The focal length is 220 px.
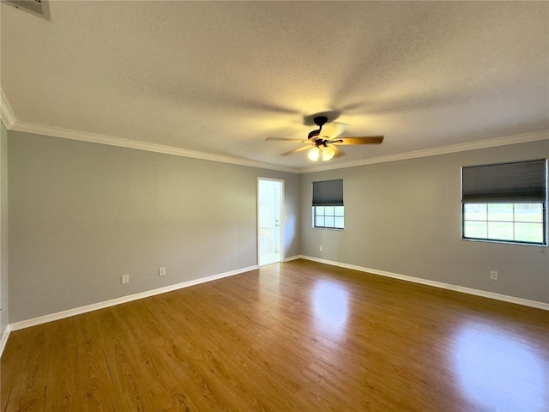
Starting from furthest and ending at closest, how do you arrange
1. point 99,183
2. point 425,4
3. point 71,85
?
point 99,183
point 71,85
point 425,4

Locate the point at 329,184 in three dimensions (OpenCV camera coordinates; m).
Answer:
(1.37, -0.54, 5.55)

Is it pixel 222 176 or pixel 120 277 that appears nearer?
pixel 120 277

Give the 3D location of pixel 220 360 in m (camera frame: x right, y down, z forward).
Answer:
(-0.50, 1.46, 2.11)

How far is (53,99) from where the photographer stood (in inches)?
84.2

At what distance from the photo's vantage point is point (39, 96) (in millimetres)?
2066

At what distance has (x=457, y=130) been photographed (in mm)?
2992

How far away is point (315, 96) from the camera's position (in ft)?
6.77

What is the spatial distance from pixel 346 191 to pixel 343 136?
2.14 metres

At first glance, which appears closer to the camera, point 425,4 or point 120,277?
point 425,4

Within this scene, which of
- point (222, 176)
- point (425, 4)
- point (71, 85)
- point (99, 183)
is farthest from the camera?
point (222, 176)

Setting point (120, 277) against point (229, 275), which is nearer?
point (120, 277)

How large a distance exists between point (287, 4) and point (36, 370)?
340 centimetres

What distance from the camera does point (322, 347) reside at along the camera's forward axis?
7.52 feet

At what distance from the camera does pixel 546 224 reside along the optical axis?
3.12 m

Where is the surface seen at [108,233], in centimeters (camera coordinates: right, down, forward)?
(-242, 39, 326)

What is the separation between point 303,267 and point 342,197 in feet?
6.16

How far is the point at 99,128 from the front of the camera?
2.88 metres

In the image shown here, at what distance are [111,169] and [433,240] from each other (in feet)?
17.7

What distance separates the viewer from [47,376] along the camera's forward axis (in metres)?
1.91

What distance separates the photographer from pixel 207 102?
7.22ft

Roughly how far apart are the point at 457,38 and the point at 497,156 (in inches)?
121

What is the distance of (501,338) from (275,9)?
366cm
